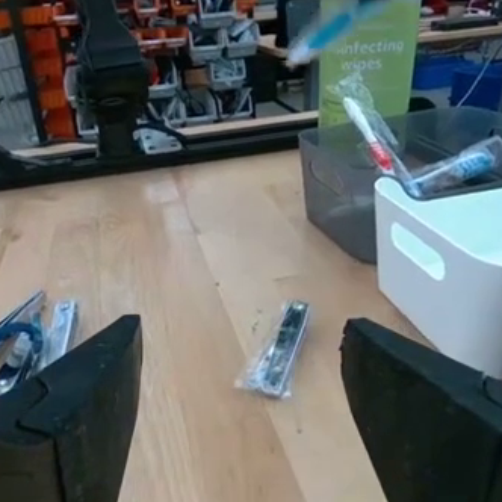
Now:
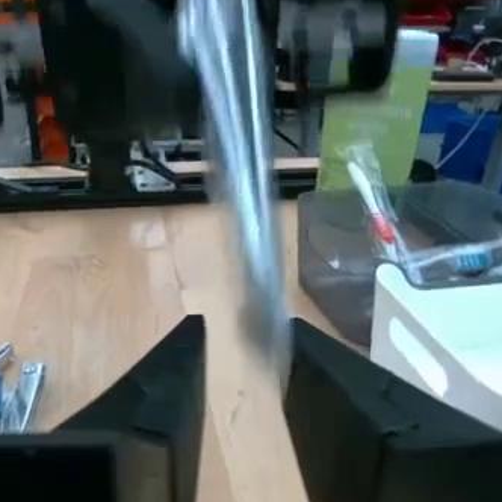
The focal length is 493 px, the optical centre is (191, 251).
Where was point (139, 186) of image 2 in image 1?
[148, 149]
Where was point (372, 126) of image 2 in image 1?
[364, 63]
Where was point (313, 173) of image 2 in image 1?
[315, 122]
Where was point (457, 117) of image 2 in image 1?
[463, 67]
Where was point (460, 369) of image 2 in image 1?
[456, 250]
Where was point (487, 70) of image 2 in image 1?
[490, 14]
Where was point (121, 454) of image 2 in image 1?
on the gripper
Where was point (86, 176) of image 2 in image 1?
[97, 146]
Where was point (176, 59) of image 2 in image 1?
moved
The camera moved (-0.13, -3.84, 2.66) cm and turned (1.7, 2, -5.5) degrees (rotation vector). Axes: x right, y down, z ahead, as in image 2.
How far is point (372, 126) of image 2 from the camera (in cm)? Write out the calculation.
Same point in image 1: (364, 63)
Lens distortion: small
Without the rotation = (364, 63) rotated by (-1.7, -2, 5.5) degrees = (359, 98)
Shift in y = 98 - 126 = -28 px
Pixels from centre = 98 - 251 = -153 px
Depth = (focal length · move down - pixels from centre · move ahead) / shift = (493 · (-3.84) - (-153) · 2.66) / (-28) = (-1893.12 - (-406.98)) / (-28) = -1486.14 / (-28) = 53.1 cm
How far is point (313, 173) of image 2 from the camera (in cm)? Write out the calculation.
Same point in image 1: (315, 122)
Lens distortion: small
Without the rotation = (315, 122) rotated by (-1.7, -2, 5.5) degrees = (307, 150)
Shift in y = 150 - 173 = -23 px
Pixels from centre = 150 - 251 = -101 px
Depth = (focal length · move down - pixels from centre · move ahead) / shift = (493 · (-3.84) - (-101) · 2.66) / (-23) = (-1893.12 - (-268.66)) / (-23) = -1624.46 / (-23) = 70.6 cm
